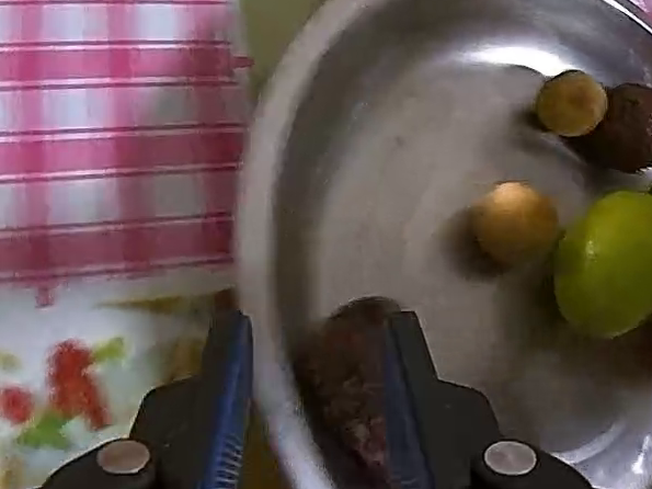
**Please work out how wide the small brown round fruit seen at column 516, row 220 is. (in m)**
Maybe 0.028 m.

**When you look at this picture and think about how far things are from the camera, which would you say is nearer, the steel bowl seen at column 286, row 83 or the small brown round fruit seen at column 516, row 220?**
The steel bowl, it seems.

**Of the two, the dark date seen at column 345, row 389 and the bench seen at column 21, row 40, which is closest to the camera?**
The dark date, it seems.

